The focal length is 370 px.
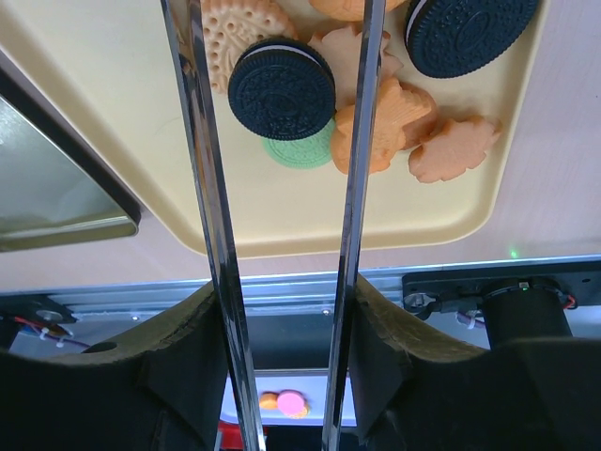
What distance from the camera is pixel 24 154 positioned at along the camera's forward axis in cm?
23.1

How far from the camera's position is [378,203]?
249 mm

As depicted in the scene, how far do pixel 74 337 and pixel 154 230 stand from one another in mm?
373

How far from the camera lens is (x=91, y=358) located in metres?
0.062

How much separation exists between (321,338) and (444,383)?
46.3cm

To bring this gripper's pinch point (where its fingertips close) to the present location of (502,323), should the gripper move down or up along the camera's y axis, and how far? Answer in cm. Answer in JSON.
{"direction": "down", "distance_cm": 5.9}

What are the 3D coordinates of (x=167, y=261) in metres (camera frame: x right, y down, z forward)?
(-0.124, 0.031, 0.341)

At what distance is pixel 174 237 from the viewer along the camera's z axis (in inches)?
12.02

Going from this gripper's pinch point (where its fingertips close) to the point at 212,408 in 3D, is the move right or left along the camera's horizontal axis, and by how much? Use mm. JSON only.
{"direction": "left", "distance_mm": 20}

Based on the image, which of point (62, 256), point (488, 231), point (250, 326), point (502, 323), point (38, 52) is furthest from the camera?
point (250, 326)

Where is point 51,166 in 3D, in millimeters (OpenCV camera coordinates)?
(-164, -40, 240)

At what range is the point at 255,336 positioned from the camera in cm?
49.9

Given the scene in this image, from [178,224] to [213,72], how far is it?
0.466 ft

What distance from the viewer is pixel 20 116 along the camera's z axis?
0.675 feet

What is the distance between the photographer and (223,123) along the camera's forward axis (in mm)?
201

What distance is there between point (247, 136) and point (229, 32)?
0.213 ft

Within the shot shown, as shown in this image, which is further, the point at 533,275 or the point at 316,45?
the point at 533,275

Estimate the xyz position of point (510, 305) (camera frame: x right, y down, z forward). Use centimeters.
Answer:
(17.2, 6.4, 30.3)

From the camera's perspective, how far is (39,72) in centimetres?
17.5

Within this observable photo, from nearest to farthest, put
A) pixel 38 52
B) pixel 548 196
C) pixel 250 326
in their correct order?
pixel 38 52, pixel 548 196, pixel 250 326

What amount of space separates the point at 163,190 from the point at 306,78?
0.145m

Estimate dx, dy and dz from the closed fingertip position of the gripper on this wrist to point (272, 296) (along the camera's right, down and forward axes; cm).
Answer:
(-2.6, 5.2, 24.1)

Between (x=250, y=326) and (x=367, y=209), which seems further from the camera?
(x=250, y=326)

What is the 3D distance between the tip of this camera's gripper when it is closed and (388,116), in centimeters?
8.0

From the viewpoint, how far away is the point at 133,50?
16.8 centimetres

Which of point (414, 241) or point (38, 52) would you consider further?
point (414, 241)
